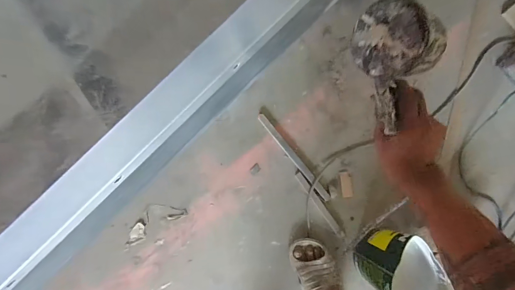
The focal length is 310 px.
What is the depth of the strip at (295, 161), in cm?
88.9
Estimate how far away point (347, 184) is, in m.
0.909
